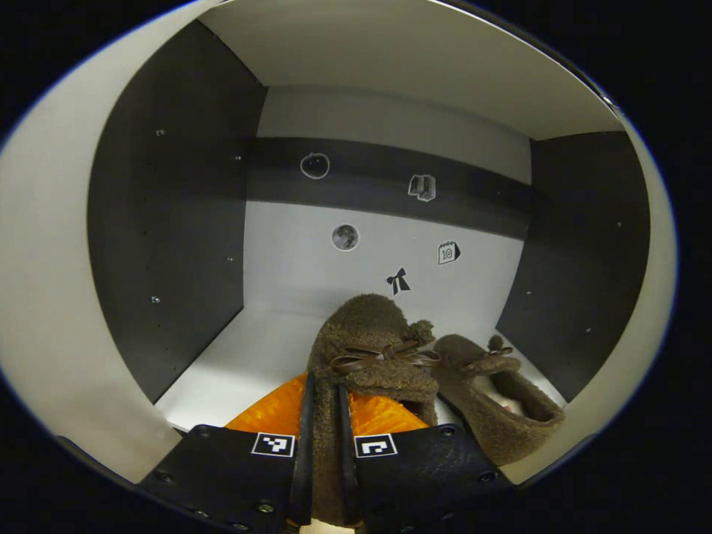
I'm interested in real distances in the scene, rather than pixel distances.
Q1. Between pixel (470, 146) and pixel (287, 283), what's the distance?
A1. Around 38.0cm

Q2. Could you check which is nearer to the camera, pixel (285, 257) or pixel (305, 414)?
A2. Pixel (305, 414)

Q3. At what distance from the camera does pixel (299, 316) appear?
A3. Around 36.9cm

Q4. Compute the depth of pixel (470, 146) in camera coordinates.
A4. Around 29.0cm

Q5. Need to know how much deeper pixel (437, 318) is than pixel (339, 93).
A5. Around 13.7cm

Q6. What distance separates pixel (287, 283) from the camera?
A6. Around 35.9cm

Q7. In three-dimensional space, how far apart are pixel (299, 316) and pixel (437, 318)?
A7. Around 23.8cm

